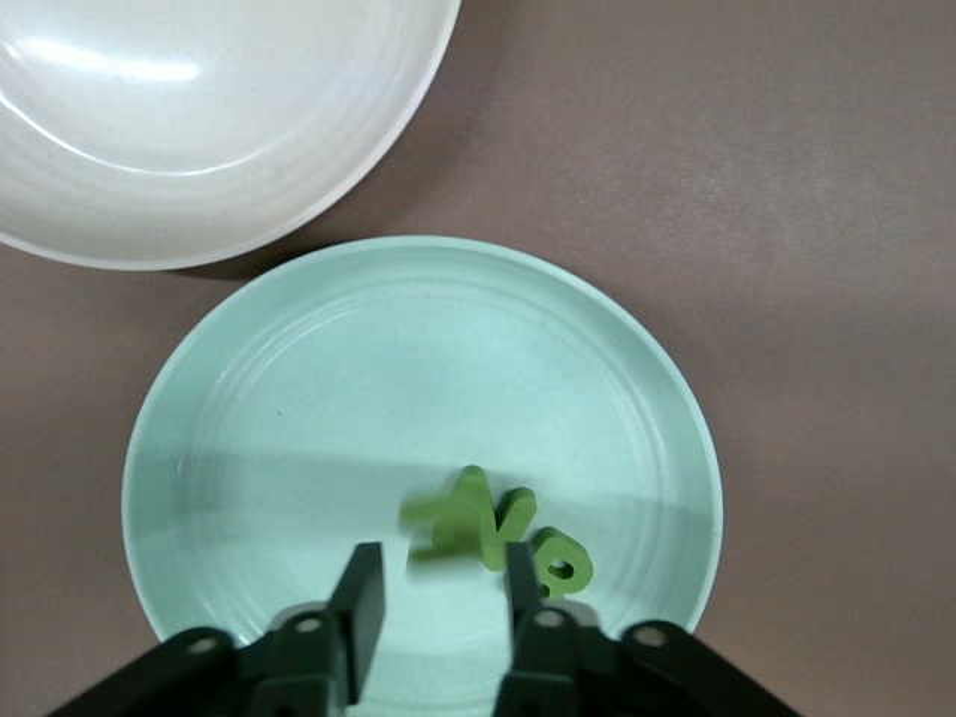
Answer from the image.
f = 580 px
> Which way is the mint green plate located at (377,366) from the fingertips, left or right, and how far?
Estimate: 0.025 metres left.
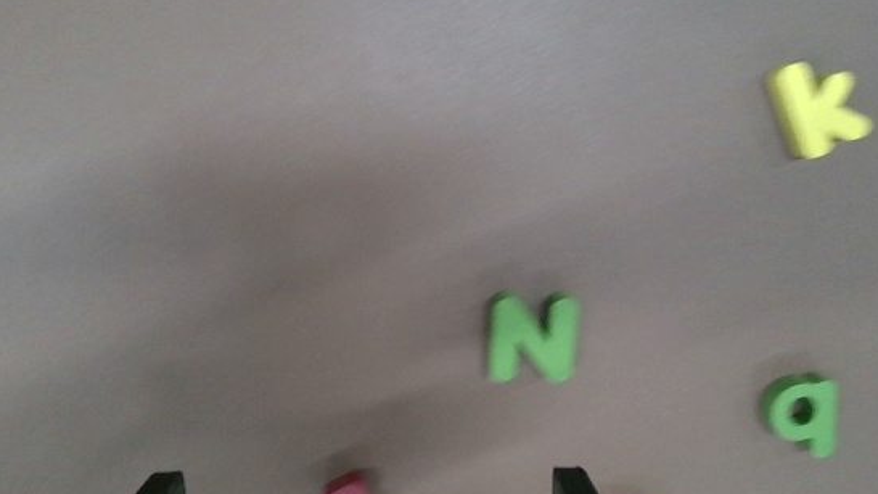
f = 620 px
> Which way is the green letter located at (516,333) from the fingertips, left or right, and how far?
Estimate: 0.049 metres right.
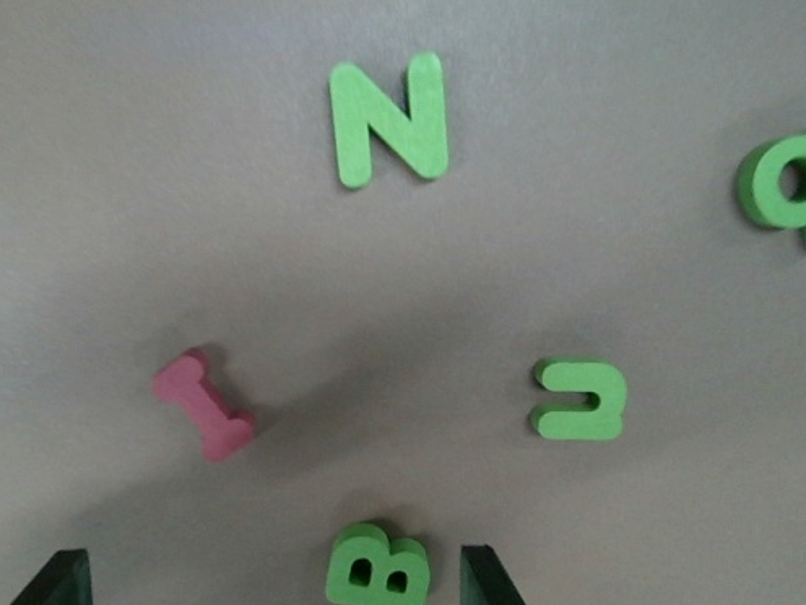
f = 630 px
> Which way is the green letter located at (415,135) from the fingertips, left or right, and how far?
Estimate: 0.036 metres right.
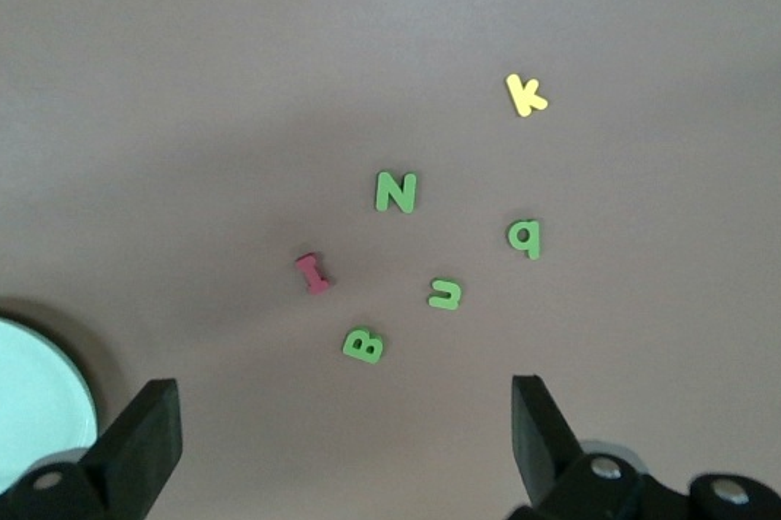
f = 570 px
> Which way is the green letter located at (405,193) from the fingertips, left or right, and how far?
Estimate: 0.030 metres right.
